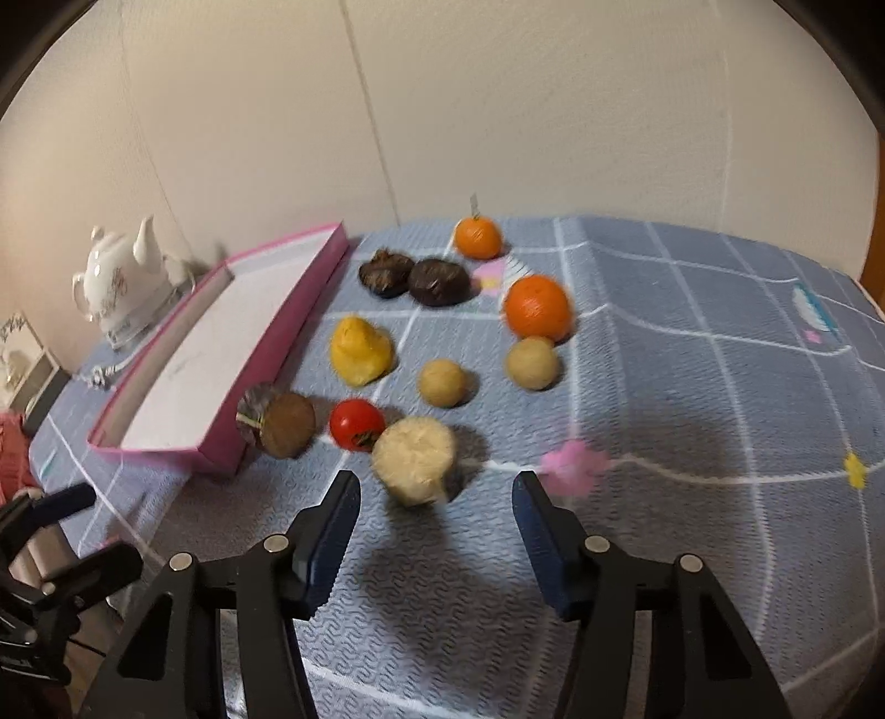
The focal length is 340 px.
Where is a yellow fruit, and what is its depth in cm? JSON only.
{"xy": [359, 351], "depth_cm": 17.8}
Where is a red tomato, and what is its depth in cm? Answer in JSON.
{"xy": [356, 422], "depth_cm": 14.2}
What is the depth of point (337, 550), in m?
0.082
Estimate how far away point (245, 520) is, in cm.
13.7
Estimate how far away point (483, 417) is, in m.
0.157
